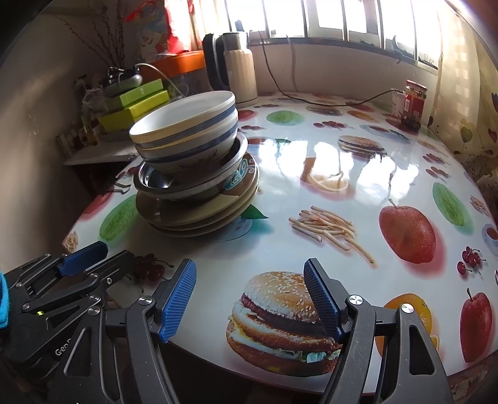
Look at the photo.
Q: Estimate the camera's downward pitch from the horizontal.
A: 43 deg
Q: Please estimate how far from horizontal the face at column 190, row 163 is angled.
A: 74 deg
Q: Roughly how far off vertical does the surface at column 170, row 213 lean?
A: 88 deg
